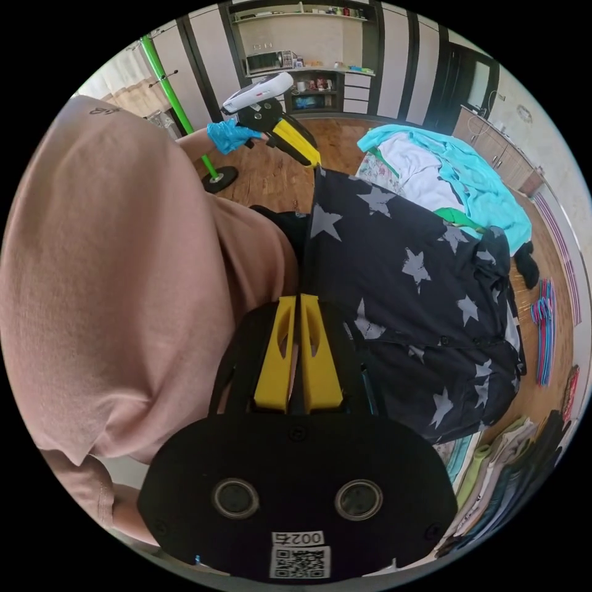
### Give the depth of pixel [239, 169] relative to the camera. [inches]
approximately 60.3 in

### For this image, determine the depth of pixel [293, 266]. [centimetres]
approximately 23.2 cm

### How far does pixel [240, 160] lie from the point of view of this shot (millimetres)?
approximately 1607 mm

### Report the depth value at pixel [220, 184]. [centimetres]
approximately 142.3 cm

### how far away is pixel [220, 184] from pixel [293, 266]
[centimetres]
approximately 180.8 cm

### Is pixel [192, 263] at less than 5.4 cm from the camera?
no

